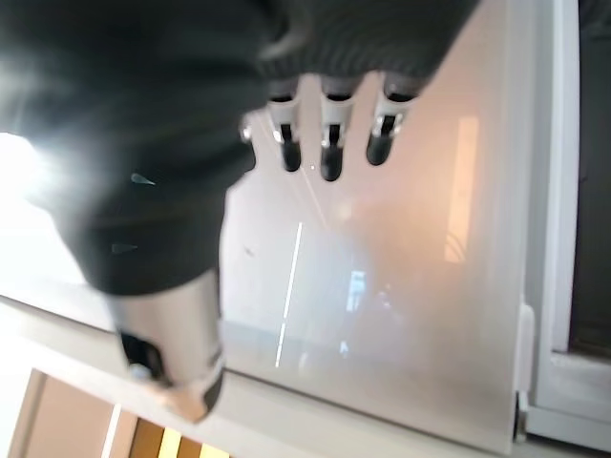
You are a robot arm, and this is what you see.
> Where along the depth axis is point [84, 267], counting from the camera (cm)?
Roughly 7.5 centimeters from the viewpoint.
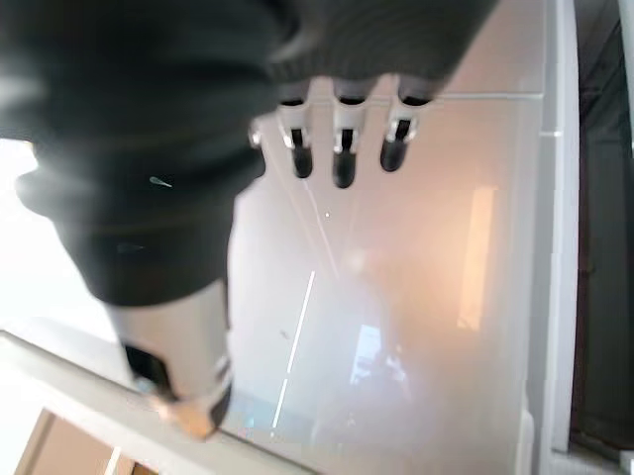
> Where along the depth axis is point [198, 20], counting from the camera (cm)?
Roughly 5.0 centimeters from the viewpoint.
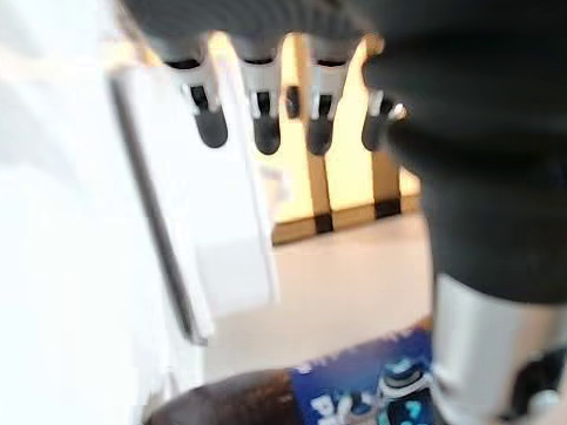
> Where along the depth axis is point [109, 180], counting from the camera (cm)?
Roughly 18.2 centimeters from the viewpoint.
